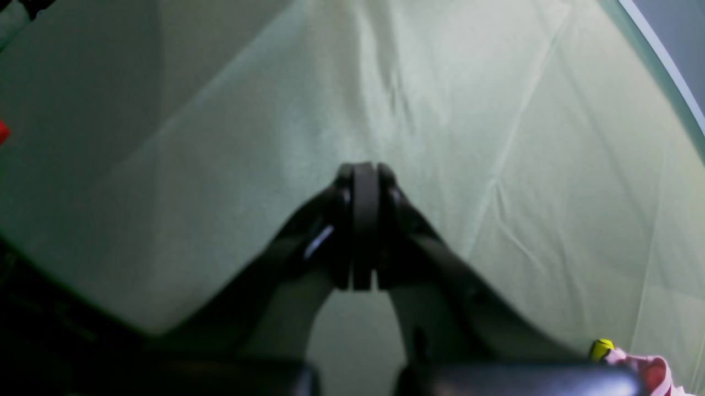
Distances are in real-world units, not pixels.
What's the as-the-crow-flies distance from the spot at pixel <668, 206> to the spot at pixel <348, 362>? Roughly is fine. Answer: around 49 centimetres
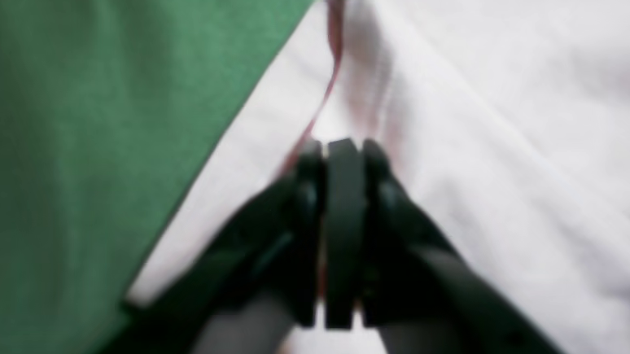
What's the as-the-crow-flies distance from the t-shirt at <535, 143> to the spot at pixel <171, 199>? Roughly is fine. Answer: around 16 centimetres
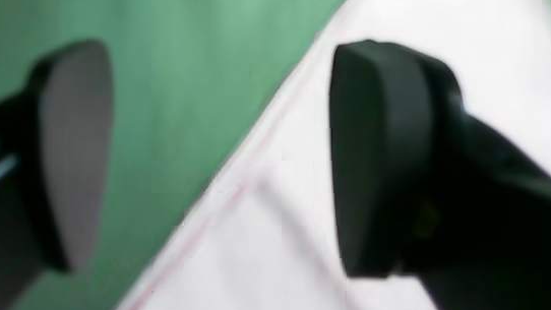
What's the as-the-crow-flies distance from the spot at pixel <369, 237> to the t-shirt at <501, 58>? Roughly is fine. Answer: around 29 centimetres
